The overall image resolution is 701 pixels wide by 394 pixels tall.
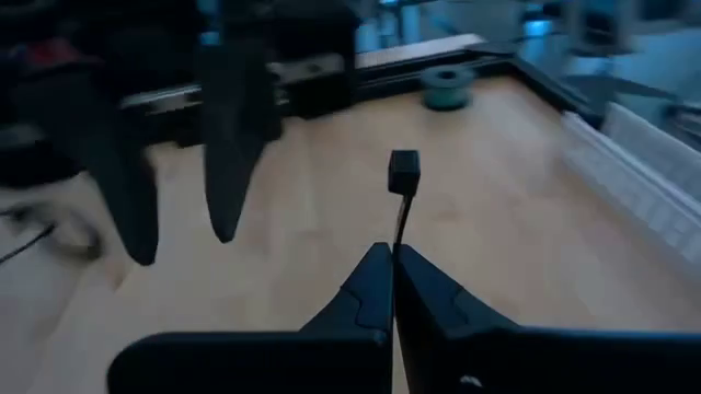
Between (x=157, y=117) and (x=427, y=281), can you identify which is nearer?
(x=427, y=281)

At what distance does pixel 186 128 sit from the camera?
0.188 metres

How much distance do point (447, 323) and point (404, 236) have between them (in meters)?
0.253

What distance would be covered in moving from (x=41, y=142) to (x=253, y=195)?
229mm

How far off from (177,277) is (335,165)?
195 mm

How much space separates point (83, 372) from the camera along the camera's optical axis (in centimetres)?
25.1

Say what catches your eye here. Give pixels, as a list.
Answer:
- ziptie (402, 190)

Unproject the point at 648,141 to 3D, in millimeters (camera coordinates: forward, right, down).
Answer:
(295, 250, -48)

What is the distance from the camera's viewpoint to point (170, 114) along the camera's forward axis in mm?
182

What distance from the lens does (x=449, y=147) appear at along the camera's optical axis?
401 millimetres

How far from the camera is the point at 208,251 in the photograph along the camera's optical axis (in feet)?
1.077

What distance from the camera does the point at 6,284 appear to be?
32.2cm

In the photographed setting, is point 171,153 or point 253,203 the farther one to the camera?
point 171,153

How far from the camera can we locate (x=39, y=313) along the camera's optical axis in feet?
0.966

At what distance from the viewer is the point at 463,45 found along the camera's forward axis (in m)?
0.571

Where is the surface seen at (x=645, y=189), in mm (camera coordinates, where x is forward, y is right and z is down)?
(274, 230, -7)

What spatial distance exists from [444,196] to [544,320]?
0.459ft

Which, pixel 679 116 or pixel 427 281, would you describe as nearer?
pixel 427 281
